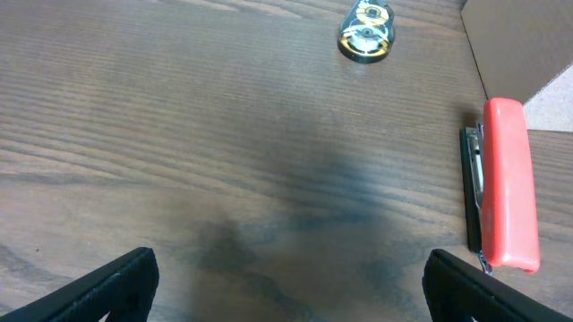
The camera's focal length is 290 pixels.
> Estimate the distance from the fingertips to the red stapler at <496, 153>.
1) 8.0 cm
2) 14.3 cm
2
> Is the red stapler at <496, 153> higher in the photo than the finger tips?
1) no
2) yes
2
